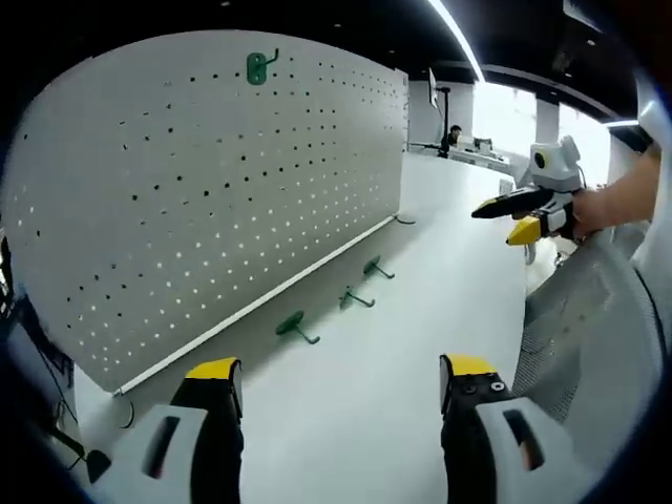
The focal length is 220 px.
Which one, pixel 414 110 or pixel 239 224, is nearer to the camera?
pixel 239 224

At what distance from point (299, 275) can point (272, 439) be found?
254 mm

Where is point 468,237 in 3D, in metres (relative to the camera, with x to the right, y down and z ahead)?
(0.309, -0.045, 0.464)

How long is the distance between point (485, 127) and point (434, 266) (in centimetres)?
545.6

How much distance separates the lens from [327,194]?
34.6cm

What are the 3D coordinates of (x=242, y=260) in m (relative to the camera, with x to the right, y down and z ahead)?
(-0.125, 0.005, 0.267)

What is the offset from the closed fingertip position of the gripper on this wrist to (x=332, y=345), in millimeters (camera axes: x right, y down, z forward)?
(-5, 57, 129)

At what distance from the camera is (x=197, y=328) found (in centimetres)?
23.9

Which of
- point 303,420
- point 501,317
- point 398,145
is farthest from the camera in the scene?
point 398,145

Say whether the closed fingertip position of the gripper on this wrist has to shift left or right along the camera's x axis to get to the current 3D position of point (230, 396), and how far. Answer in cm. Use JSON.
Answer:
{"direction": "left", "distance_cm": 4.2}

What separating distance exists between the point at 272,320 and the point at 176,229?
17.4 cm

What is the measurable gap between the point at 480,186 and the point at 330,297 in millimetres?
994

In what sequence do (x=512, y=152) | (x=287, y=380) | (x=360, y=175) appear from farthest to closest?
(x=512, y=152) > (x=360, y=175) > (x=287, y=380)

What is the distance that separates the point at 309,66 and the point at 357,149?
174 mm

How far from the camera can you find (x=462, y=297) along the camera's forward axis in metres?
0.306

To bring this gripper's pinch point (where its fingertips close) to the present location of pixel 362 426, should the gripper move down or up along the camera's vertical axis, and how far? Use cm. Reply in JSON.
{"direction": "down", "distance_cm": 11.3}

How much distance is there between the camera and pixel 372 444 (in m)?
0.150

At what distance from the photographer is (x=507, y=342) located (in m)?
0.222

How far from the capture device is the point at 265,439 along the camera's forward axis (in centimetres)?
15.2

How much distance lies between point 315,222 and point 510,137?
5.554 meters

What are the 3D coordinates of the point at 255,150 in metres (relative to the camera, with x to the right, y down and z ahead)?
(-0.097, -0.124, 0.226)

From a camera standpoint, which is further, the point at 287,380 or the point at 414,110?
the point at 414,110

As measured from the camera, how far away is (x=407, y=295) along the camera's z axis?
1.054 feet

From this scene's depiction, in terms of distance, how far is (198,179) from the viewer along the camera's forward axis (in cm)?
18.7

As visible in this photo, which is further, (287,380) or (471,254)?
(471,254)

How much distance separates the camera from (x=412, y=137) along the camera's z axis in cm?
449.6

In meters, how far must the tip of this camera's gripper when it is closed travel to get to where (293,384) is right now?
0.131
